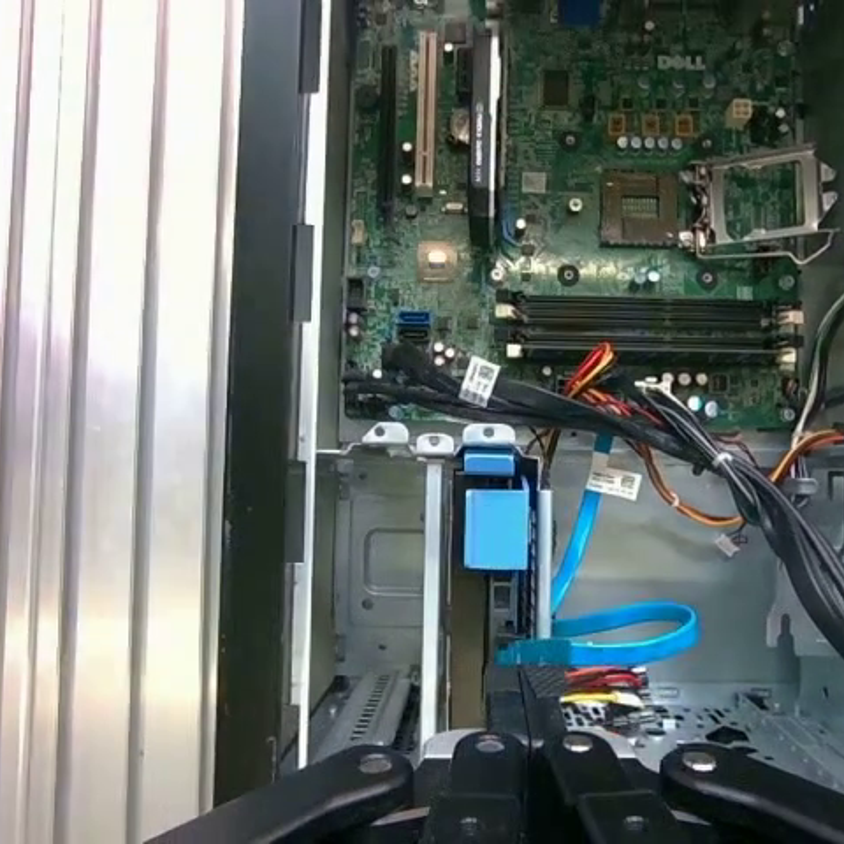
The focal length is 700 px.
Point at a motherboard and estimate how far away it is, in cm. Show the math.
Position in the image: (533, 136)
Edge pixels: (350, 202), (798, 218)
Apparent span = √((798 - 350)² + (218 - 202)²) = 448 px
True span ≈ 24.1 cm
Distance = focal length × true span / apparent span = 700 × 24.1 / 448 = 37.7 cm
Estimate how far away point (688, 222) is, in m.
0.379
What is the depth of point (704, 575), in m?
0.387
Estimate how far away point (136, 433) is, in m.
0.393
